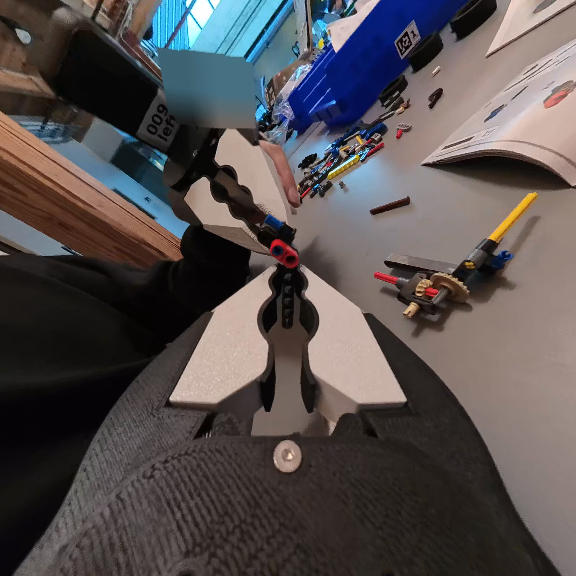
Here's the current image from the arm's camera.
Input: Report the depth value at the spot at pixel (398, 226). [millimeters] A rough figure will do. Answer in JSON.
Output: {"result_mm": 206}
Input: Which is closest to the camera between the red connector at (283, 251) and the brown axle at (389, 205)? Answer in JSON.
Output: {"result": "red connector"}
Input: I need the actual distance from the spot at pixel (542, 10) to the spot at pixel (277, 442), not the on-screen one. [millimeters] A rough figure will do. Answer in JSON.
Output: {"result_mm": 424}
